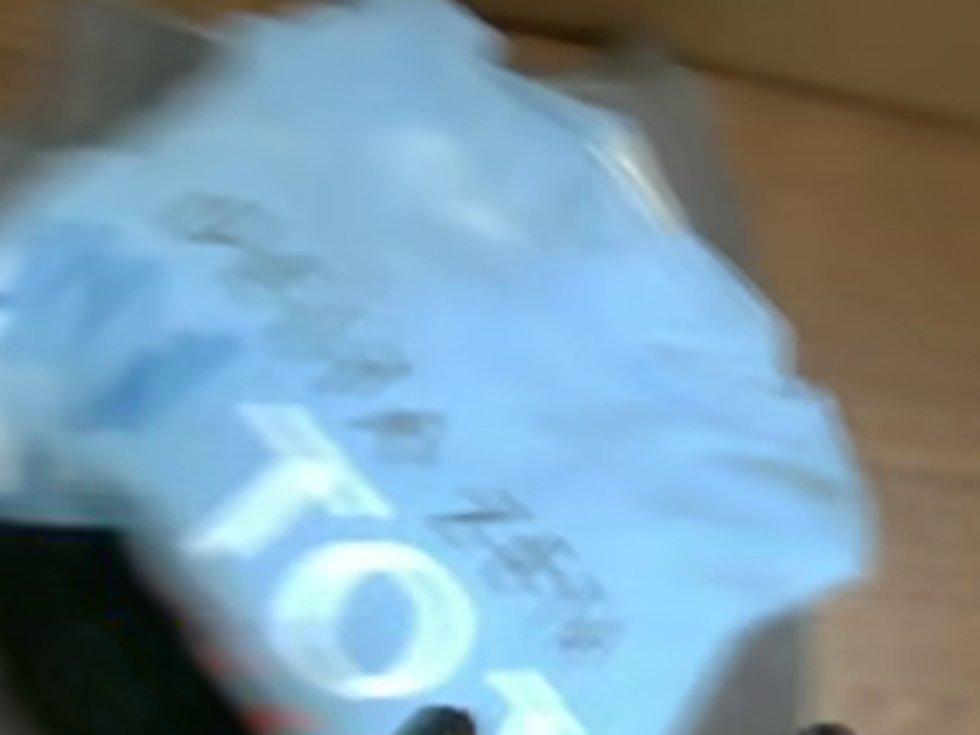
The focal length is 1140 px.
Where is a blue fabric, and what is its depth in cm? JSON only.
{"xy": [337, 341], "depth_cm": 25.9}
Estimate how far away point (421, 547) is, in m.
0.261
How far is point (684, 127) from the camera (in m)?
0.461
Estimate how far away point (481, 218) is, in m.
0.306
